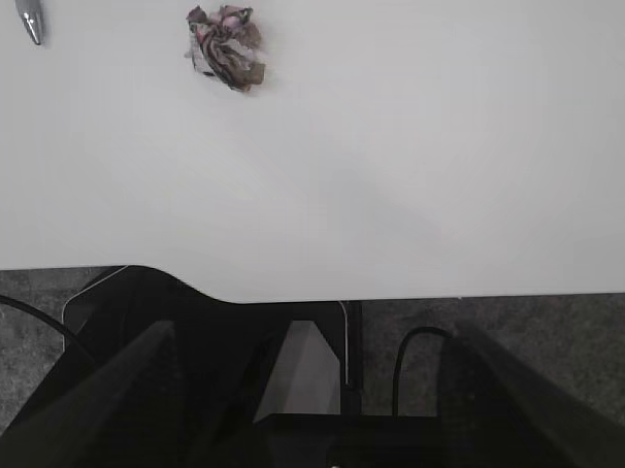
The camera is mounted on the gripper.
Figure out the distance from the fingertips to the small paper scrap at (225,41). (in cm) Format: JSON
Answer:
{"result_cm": 18.3}
